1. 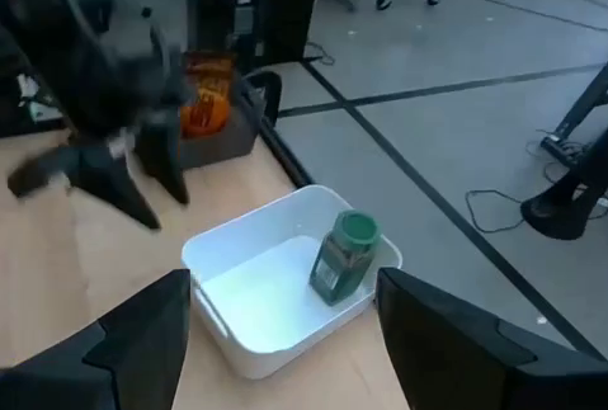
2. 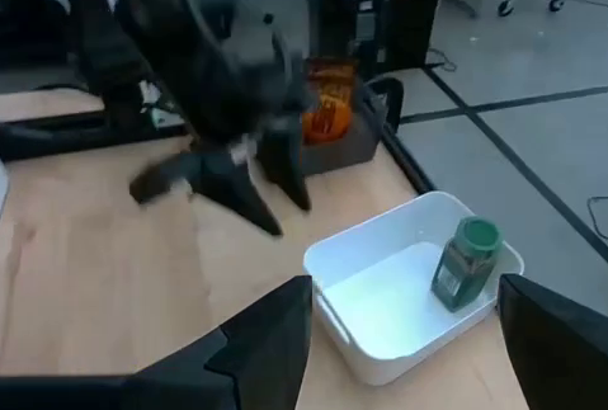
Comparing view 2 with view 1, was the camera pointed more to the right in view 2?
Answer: no
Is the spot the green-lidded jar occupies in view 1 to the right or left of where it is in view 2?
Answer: left
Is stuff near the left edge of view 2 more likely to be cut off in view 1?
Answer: yes
